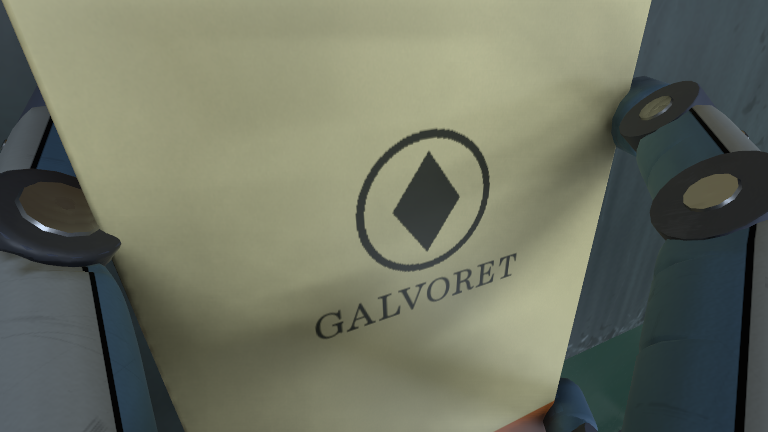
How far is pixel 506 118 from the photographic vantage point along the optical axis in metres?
0.08

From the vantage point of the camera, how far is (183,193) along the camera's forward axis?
0.202 feet

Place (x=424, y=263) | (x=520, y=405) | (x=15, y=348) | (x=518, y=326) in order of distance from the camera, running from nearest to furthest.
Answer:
(x=15, y=348) < (x=424, y=263) < (x=518, y=326) < (x=520, y=405)

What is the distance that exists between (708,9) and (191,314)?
1.076 feet

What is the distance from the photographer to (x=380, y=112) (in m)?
0.07

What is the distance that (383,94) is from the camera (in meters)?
0.07

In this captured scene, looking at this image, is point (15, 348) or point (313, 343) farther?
point (313, 343)

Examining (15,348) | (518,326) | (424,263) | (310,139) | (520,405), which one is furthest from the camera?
(520,405)

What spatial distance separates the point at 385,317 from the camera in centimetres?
9.1

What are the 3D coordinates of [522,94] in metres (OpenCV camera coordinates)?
(0.029, -0.026, 0.082)

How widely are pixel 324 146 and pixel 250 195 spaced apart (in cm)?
1.5

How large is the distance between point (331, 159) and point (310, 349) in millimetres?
43

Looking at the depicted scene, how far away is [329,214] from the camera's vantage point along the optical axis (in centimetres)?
7.4

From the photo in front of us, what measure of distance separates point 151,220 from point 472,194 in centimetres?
6.3

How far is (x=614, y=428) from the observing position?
2.59 m

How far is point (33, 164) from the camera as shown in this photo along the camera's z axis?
0.197ft

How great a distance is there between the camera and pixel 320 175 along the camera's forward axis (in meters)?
0.07

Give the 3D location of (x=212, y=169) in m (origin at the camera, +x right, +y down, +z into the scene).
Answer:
(-0.027, -0.007, 0.062)

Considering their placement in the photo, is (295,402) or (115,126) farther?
(295,402)

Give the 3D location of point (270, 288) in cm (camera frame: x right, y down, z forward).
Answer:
(-2.2, 1.4, 7.5)

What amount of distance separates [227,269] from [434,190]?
0.04m

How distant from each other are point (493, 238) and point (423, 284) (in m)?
0.02

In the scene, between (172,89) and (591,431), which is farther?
(591,431)
